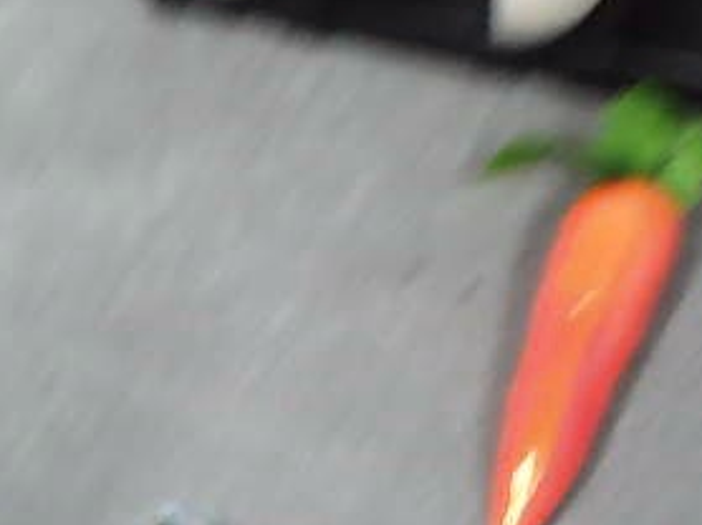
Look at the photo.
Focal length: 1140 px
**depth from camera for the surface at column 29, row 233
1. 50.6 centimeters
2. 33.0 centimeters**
1

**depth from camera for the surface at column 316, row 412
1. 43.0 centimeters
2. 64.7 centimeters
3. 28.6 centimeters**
1

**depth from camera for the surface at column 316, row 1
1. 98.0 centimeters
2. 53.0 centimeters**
2

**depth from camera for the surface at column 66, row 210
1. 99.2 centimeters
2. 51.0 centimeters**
2

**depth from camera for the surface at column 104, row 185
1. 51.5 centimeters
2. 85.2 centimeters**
1

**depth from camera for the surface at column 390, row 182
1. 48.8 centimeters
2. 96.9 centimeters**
1

